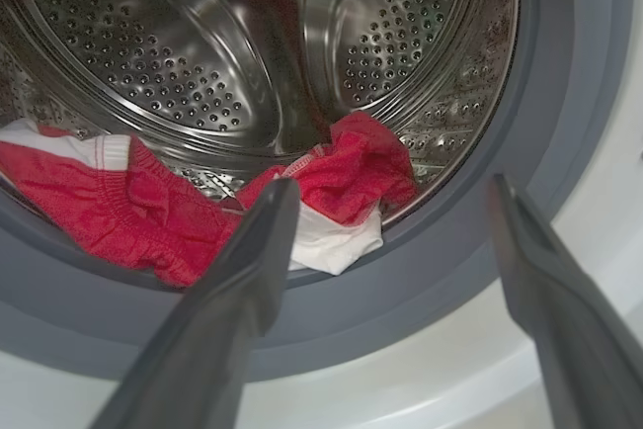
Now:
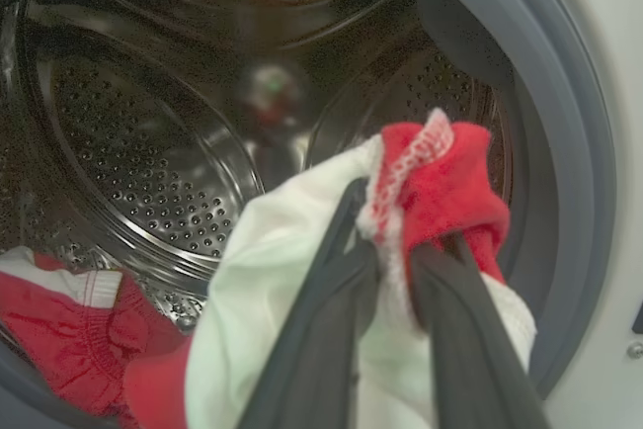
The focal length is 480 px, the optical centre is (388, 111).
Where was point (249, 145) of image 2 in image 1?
[238, 11]
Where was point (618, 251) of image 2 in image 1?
[635, 50]
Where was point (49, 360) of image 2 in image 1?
[74, 221]
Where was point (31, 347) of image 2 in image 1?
[52, 211]
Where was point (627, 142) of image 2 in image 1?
out of view
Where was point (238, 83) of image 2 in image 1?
out of view
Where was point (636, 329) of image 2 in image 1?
out of view
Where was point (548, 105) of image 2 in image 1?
out of view
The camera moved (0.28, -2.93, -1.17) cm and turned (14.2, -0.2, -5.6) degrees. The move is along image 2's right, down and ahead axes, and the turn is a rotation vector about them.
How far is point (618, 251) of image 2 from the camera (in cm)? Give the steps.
Same point in image 1: (635, 50)
Lens distortion: small
With the camera's turn undone = (635, 50) rotated by (-14.2, 0.2, 5.6) degrees = (637, 194)
Parallax in y = 194 − 251 = -57 px
Pixels from centre = 194 − 111 = 83 px
Depth = (focal length × move down − pixels from centre × move ahead) / parallax = (480 × (-2.93) − 83 × (-1.17)) / (-57) = (-1406.4 − (-97.11)) / (-57) = -1309.29 / (-57) = 23.0 cm
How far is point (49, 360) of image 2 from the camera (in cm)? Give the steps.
Same point in image 1: (74, 221)
Lens distortion: too large to triangulate
Depth by eye ≈ 25.5 cm
